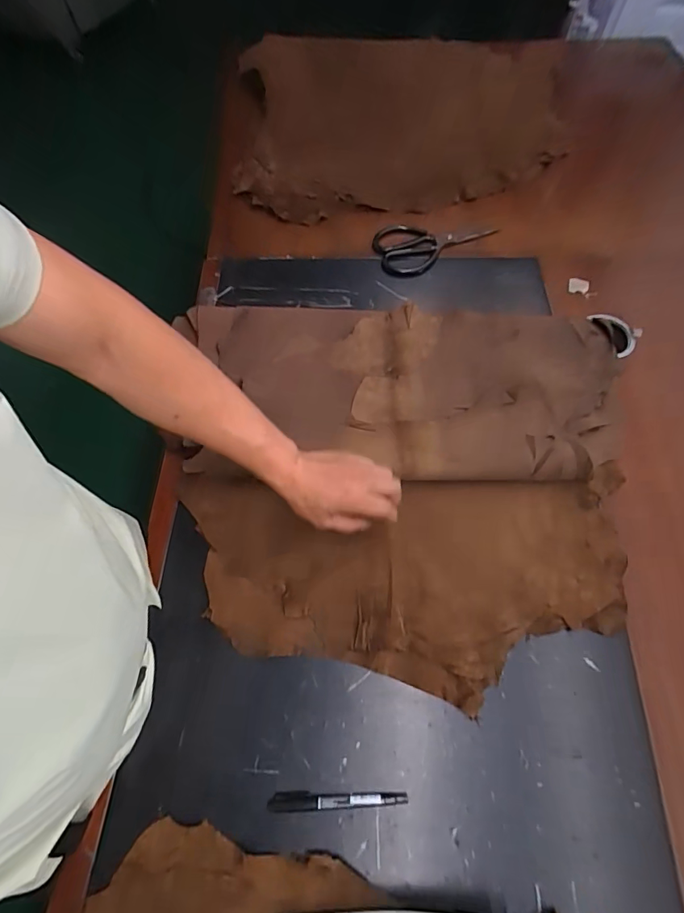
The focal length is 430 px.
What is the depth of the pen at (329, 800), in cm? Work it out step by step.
Edges: (268, 801), (408, 801)
Physical size parallel to the image plane ≈ 14.1 cm
Size in pixels = 408 - 268 = 140 px
Depth = focal length * physical size / size in pixels = 430 * 14.1 / 140 = 43.3 cm
